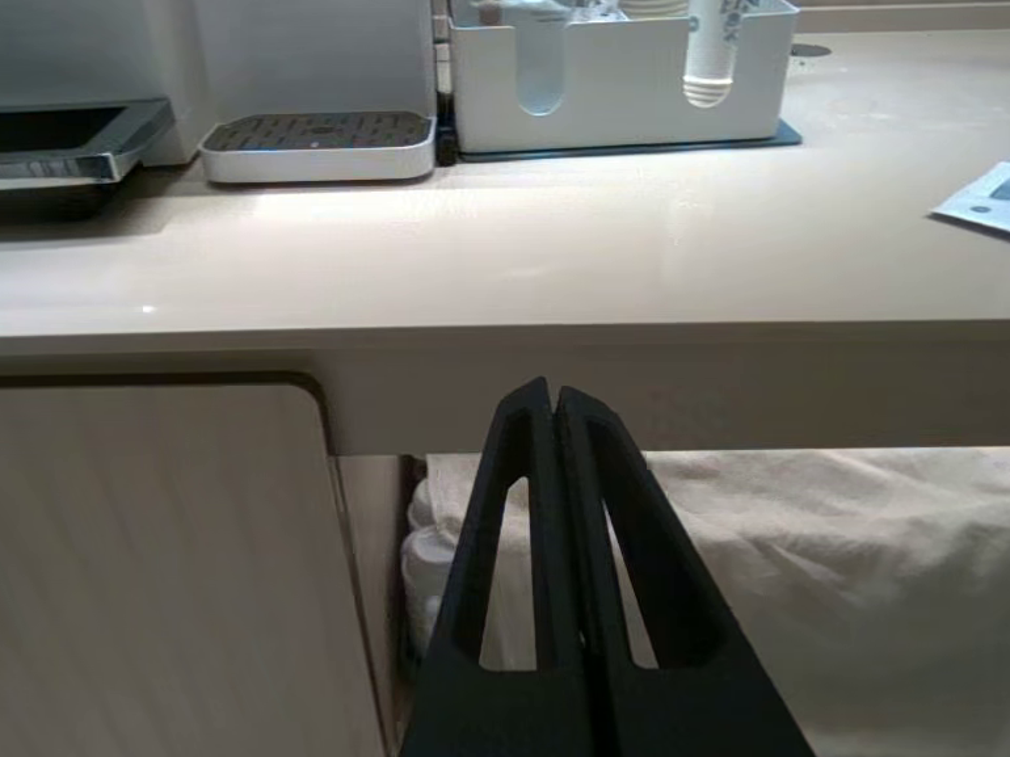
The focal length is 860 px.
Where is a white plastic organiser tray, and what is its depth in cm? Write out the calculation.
Position in the image: (621, 108)
Endpoints: (623, 22), (631, 145)
Span in pixels = sqrt((631 - 623)^2 + (145 - 22)^2) = 123 px
Real span ≈ 9.5 cm
Depth = focal length * real span / span in pixels = 860 * 9.5 / 123 = 66.4 cm
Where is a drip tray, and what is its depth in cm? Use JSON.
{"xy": [21, 164], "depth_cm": 59.5}
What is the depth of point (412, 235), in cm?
61.2
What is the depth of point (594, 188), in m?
0.667
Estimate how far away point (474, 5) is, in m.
0.667
